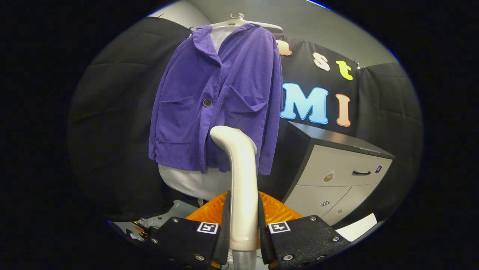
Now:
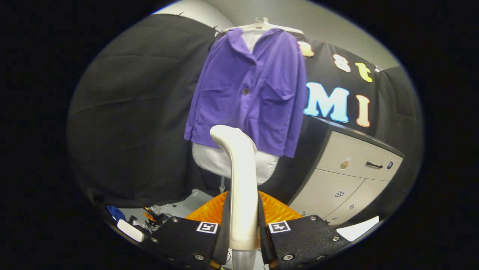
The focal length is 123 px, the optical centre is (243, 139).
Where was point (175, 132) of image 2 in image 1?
[144, 147]
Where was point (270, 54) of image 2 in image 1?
[239, 54]
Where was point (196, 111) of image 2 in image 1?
[156, 127]
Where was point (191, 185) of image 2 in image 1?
[171, 196]
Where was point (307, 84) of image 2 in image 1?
[284, 86]
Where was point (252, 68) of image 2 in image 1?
[216, 72]
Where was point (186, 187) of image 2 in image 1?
[166, 199]
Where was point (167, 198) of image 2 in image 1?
[150, 211]
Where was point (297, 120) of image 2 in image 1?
[271, 133]
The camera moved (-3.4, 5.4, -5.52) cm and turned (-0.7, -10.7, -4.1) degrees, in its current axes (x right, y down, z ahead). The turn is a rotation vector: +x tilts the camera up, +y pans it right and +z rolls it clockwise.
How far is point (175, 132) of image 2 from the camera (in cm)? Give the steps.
Match in image 1: (144, 147)
Lens distortion: too large to triangulate
Depth by eye ≈ 88.1 cm
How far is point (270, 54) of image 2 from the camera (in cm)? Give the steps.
Match in image 1: (239, 54)
Lens distortion: too large to triangulate
Depth by eye ≈ 29.8 cm
